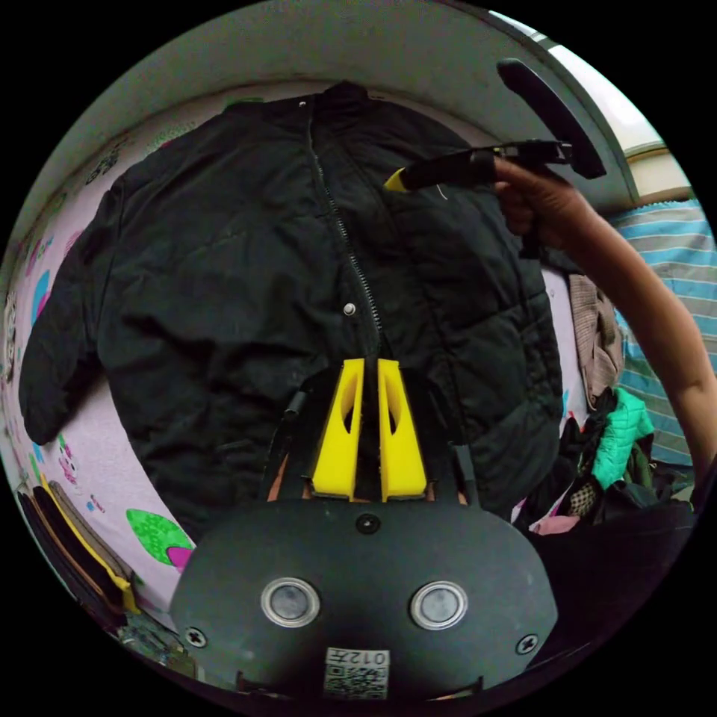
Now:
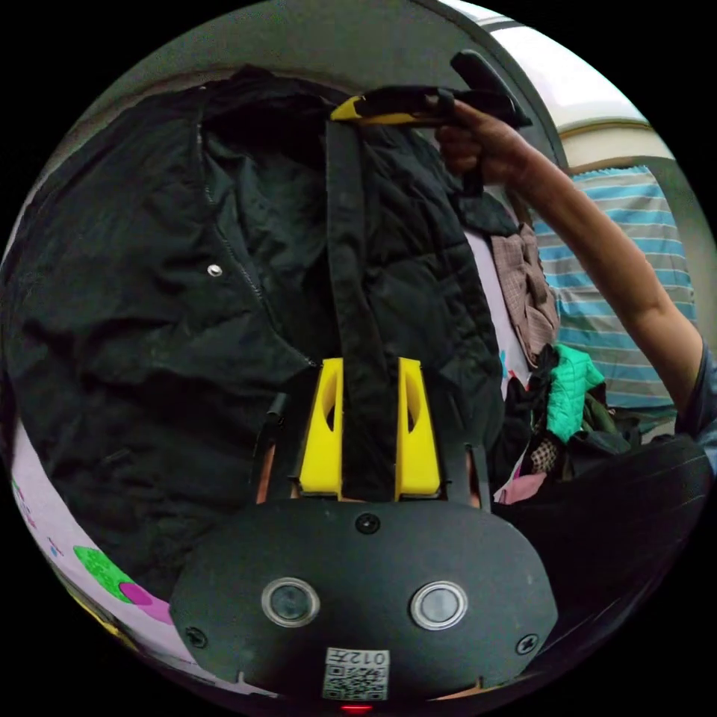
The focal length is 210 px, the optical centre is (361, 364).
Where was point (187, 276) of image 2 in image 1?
[325, 312]
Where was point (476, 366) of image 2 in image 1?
[541, 408]
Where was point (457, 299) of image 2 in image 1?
[534, 347]
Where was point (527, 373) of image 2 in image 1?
[585, 415]
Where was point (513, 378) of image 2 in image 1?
[571, 418]
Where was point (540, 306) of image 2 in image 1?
[607, 347]
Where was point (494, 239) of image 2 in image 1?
[572, 277]
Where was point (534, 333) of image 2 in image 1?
[598, 374]
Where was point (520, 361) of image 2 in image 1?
[581, 402]
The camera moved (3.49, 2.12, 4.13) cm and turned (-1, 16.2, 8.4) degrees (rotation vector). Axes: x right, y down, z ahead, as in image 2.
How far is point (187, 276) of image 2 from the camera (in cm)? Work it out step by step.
Match in image 1: (325, 312)
Lens distortion: too large to triangulate
Depth ≈ 9.8 cm
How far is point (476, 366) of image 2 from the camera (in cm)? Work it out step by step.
Match in image 1: (541, 408)
Lens distortion: too large to triangulate
Depth ≈ 24.7 cm
